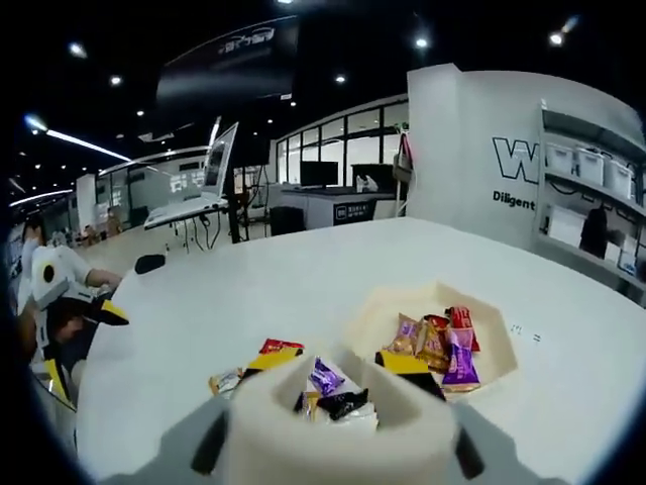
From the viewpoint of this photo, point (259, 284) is 36 centimeters away.
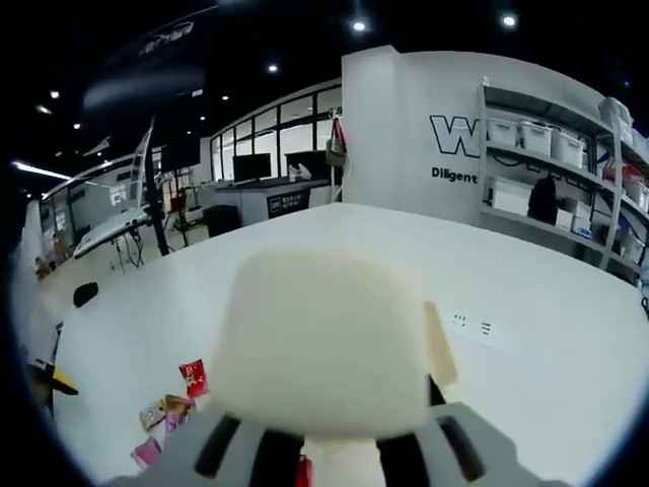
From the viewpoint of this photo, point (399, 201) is 250 centimeters away.
